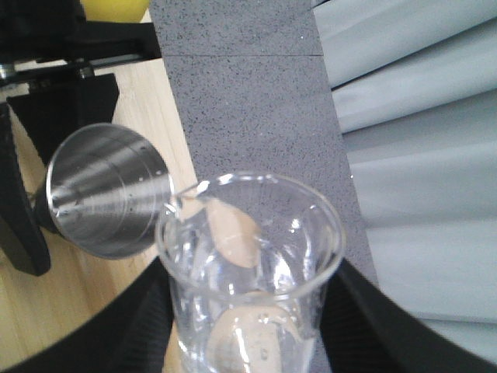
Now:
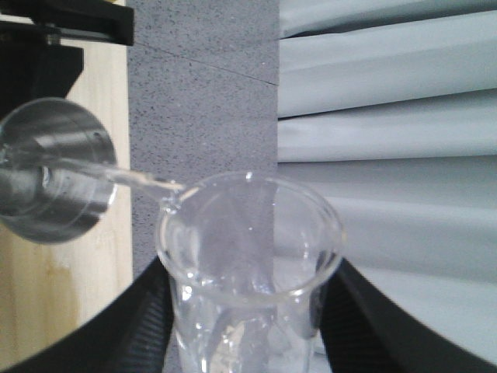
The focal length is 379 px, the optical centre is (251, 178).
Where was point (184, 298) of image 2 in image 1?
moved
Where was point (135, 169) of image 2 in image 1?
[201, 174]
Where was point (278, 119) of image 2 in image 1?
[331, 89]
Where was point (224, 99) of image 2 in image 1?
[271, 85]
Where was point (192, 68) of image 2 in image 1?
[231, 64]
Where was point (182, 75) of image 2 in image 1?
[223, 73]
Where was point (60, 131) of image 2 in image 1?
[106, 151]
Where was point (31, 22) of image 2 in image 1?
[63, 62]
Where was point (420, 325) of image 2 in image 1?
on the gripper
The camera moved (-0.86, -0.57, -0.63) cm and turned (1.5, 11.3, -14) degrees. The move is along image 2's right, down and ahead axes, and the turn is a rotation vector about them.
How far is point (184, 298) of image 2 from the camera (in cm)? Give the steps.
In image 1: it moved, so can't triangulate
Depth ≈ 9.7 cm
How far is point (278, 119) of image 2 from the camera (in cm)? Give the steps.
In image 1: (331, 89)
Lens distortion: small
Without the rotation = (331, 89) rotated by (-1.5, -11.3, 14) degrees = (273, 114)
Shift in x = 273 − 278 = -5 px, too small to triangulate
Depth ≈ 60.9 cm
